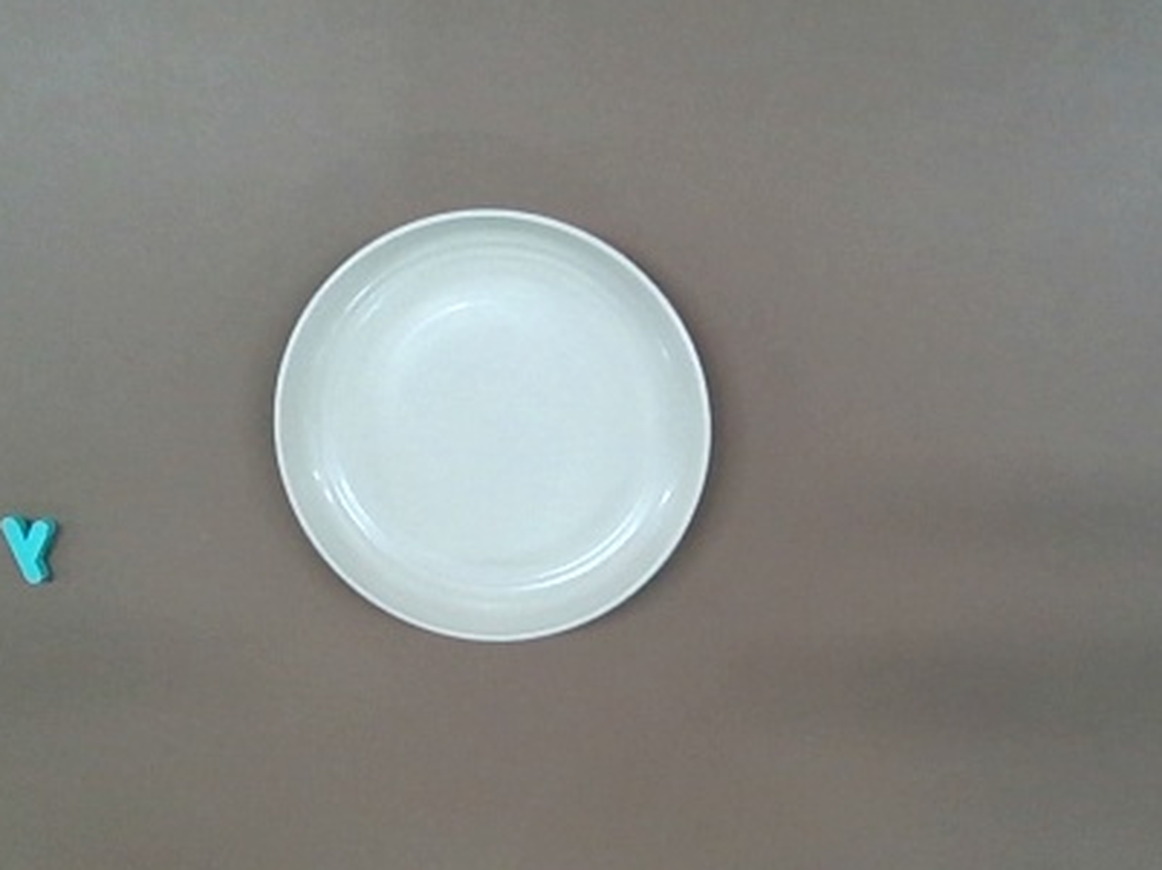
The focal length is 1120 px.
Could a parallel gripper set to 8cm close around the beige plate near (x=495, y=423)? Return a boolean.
False
